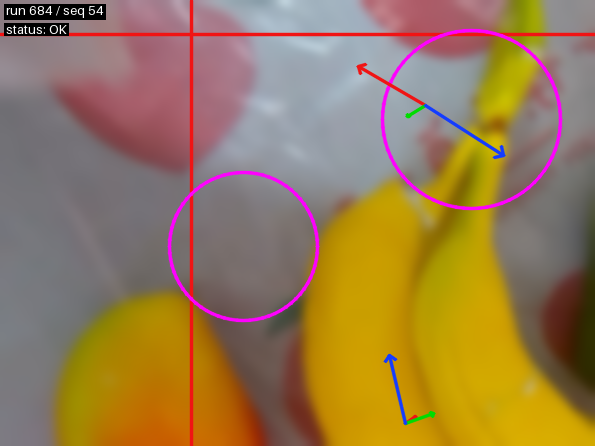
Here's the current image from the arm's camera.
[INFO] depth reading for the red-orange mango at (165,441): 17.3 centimeters
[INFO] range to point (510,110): 16.1 centimeters
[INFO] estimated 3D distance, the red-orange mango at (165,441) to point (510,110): 13.0 centimeters
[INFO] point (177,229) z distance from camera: 20.8 centimeters
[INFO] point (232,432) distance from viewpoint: 18.0 centimeters
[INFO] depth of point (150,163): 20.7 centimeters
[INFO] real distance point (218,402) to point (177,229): 5.6 centimeters
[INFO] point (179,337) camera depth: 18.3 centimeters
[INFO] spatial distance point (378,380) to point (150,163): 9.8 centimeters
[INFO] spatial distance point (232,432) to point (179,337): 3.0 centimeters
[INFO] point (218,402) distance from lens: 18.0 centimeters
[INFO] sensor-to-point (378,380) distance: 16.2 centimeters
